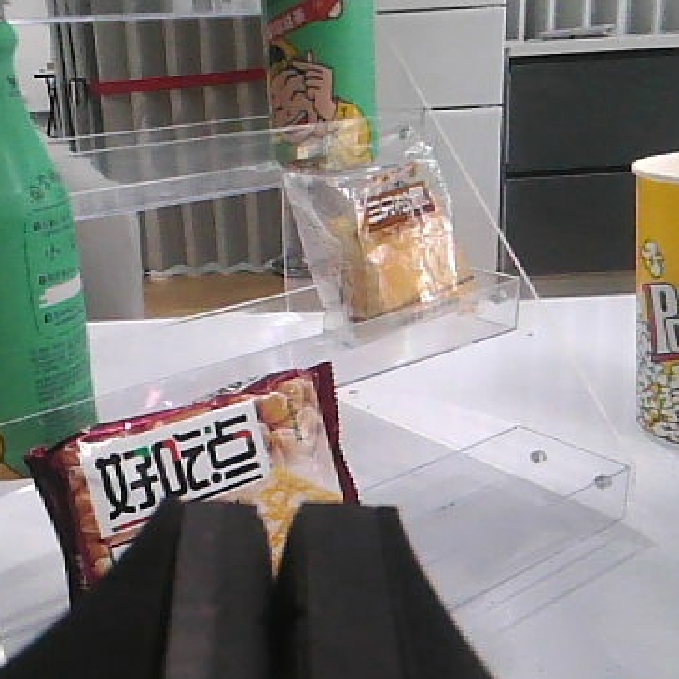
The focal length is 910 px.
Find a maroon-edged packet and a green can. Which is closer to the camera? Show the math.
Maroon-edged packet: pixel (194, 476), depth ≈ 37.0 cm
Green can: pixel (318, 45), depth ≈ 51.1 cm
Depths: 37.0 < 51.1
Closer: maroon-edged packet
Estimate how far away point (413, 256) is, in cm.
51.2
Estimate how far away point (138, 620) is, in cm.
8.8
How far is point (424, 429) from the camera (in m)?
0.653
